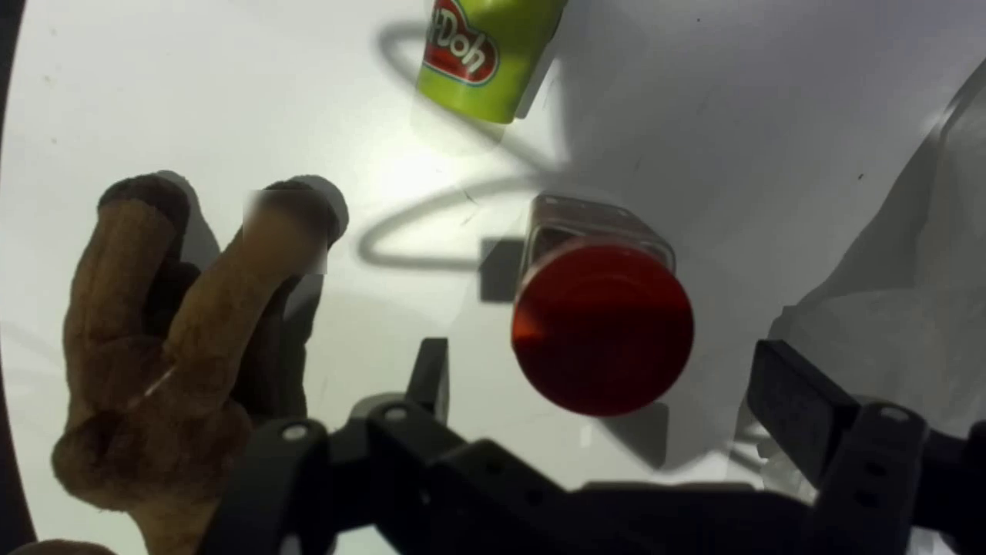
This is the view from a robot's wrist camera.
(1) In a horizontally flipped copy of this image, which side of the red lid would the brown plush animal be on, right or left?
Solution: right
(2) In a mirror-image copy of this photo, is the brown plush animal to the right or left of the red lid?
Solution: right
